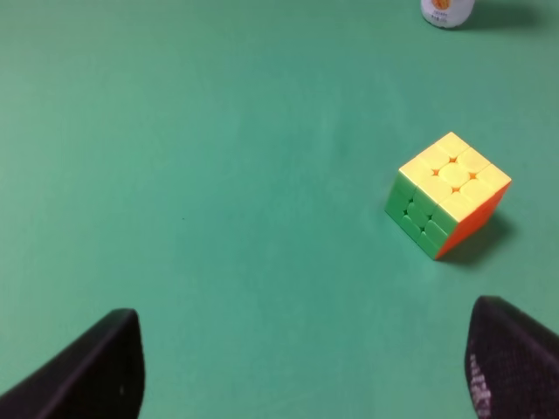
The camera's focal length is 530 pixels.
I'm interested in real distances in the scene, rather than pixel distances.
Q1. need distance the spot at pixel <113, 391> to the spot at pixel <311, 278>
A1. 26.2cm

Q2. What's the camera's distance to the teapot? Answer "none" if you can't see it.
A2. none

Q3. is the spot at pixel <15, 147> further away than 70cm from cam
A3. no

